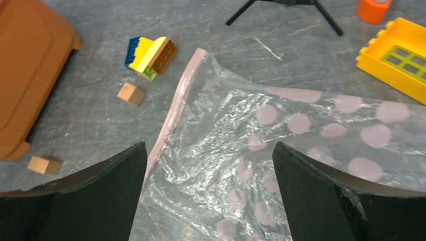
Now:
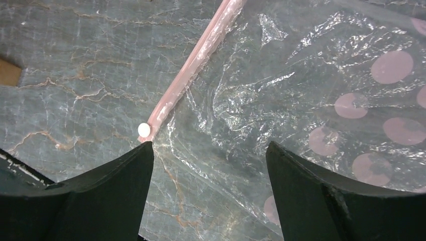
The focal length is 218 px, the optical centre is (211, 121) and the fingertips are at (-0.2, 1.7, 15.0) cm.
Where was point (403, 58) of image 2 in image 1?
[265, 108]
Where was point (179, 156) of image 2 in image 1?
[158, 202]
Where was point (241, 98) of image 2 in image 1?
[192, 153]
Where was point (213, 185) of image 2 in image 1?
[183, 221]
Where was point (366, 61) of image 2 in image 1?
[251, 113]
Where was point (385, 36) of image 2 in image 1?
[255, 98]
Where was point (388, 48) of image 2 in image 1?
[259, 104]
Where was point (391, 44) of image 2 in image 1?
[259, 102]
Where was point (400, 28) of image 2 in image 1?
[260, 93]
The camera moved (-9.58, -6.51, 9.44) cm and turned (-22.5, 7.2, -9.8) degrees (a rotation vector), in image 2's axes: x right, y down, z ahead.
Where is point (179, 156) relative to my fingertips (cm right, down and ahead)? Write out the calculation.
Same point in image 1: (158, 202)
Lens distortion: small
With the camera's turn undone = (158, 202) rotated by (22.5, -7.2, 9.8) degrees = (126, 102)
Parallax in y = 102 - 156 = -54 px
Pixels from centre = 102 - 121 = -19 px
Depth = (focal length * move down - pixels from centre * move ahead) / parallax = (218 * (-6.51) - (-19) * 9.44) / (-54) = (-1419.18 - (-179.36)) / (-54) = -1239.82 / (-54) = 23.0 cm
Right of the camera = (x - centre x) * depth / focal length = (179 - 211) * 23.0 / 218 = -3.4 cm
Down from the camera = (y - centre y) * depth / focal length = (156 - 121) * 23.0 / 218 = 3.7 cm
Offset = (right, down, depth) - fingertips = (-3.4, 3.7, 23.0) - (-0.2, 1.7, 15.0) = (-3.2, 2.0, 8.0) cm
Would closing now pinch that exact spot? no
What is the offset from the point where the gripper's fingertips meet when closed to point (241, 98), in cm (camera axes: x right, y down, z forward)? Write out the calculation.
Same point in image 1: (192, 153)
Lens distortion: small
With the camera's turn undone = (192, 153) rotated by (22.5, -7.2, 9.8) degrees = (165, 60)
Parallax in x = 165 - 241 = -76 px
Pixels from centre = 165 - 211 = -46 px
Depth = (focal length * move right - pixels from centre * move ahead) / parallax = (218 * (-9.58) - (-46) * 9.44) / (-76) = (-2088.44 - (-434.24)) / (-76) = -1654.2 / (-76) = 21.8 cm
Right of the camera = (x - centre x) * depth / focal length = (241 - 211) * 21.8 / 218 = 3.0 cm
Down from the camera = (y - centre y) * depth / focal length = (98 - 121) * 21.8 / 218 = -2.3 cm
Offset = (right, down, depth) - fingertips = (3.0, -2.3, 21.8) - (-0.2, 1.7, 15.0) = (3.2, -4.0, 6.8) cm
Would closing now pinch that exact spot? no
